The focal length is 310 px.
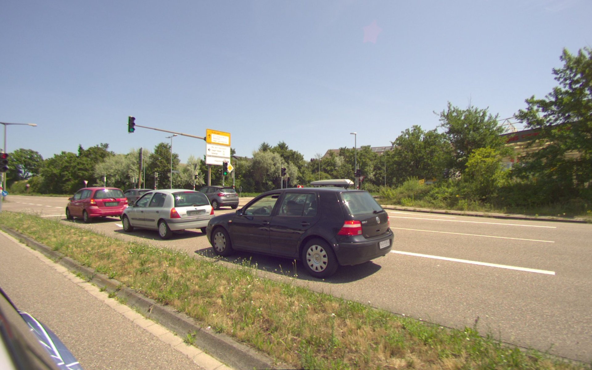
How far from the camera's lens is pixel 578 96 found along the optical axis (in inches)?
698

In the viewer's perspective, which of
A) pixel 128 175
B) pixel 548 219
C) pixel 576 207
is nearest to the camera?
pixel 548 219

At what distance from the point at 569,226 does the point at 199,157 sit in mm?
57196

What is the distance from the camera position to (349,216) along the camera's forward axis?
15.3 feet

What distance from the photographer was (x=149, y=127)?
2380cm

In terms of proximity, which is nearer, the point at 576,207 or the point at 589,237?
the point at 589,237

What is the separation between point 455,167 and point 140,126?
2539cm

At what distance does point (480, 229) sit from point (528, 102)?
14.4 meters

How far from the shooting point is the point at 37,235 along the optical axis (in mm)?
8516

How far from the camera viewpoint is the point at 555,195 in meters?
17.5

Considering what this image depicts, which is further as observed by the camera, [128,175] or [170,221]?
[128,175]

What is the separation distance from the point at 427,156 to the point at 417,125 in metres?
5.39

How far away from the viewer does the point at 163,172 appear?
191 ft

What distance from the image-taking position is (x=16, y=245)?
8.03 meters

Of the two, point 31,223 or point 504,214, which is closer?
point 31,223

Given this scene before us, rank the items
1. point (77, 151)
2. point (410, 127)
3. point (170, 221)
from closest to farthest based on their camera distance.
point (170, 221), point (410, 127), point (77, 151)

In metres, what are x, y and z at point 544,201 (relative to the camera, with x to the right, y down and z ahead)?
(14.43, 0.96, 17.50)

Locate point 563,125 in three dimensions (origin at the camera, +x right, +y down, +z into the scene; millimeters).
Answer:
(17195, -3570, 19417)

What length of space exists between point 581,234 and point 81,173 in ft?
233

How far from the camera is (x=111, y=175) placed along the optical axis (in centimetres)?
5770

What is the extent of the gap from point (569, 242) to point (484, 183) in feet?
44.0

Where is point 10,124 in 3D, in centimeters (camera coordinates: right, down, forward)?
(-3233, -668, 3543)

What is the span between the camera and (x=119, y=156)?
60.2 m
